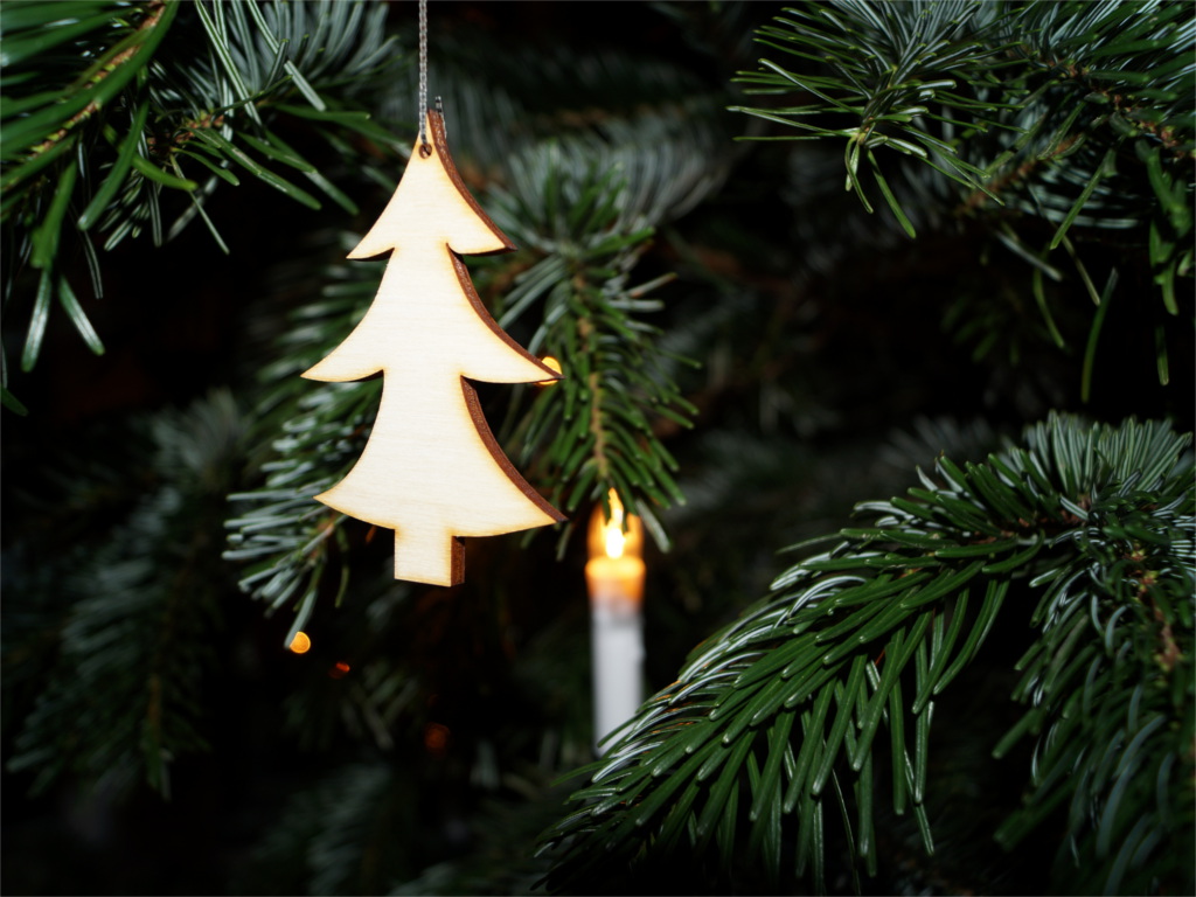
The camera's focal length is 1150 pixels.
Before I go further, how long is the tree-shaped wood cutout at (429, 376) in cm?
9.4 centimeters
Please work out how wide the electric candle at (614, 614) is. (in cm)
1.4 centimeters
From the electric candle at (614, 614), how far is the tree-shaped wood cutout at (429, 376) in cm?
12.2 centimeters
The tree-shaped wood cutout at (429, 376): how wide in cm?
5.0 centimeters
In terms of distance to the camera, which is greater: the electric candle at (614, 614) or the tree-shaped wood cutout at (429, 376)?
the electric candle
